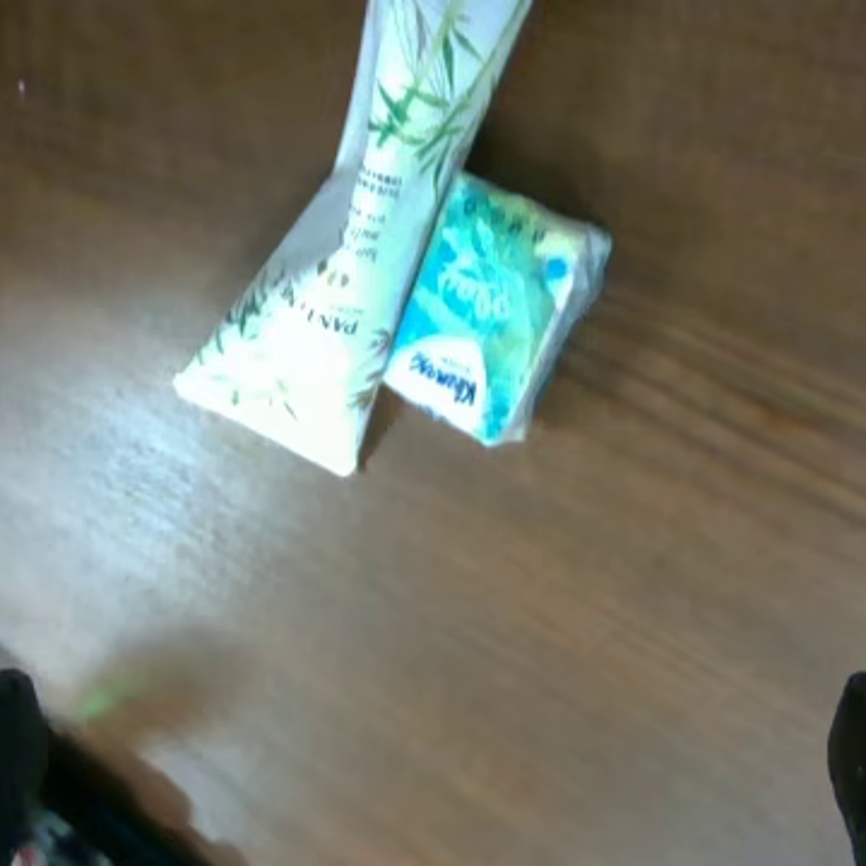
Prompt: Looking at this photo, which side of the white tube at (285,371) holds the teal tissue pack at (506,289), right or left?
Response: right

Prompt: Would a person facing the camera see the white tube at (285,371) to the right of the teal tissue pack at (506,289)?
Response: yes

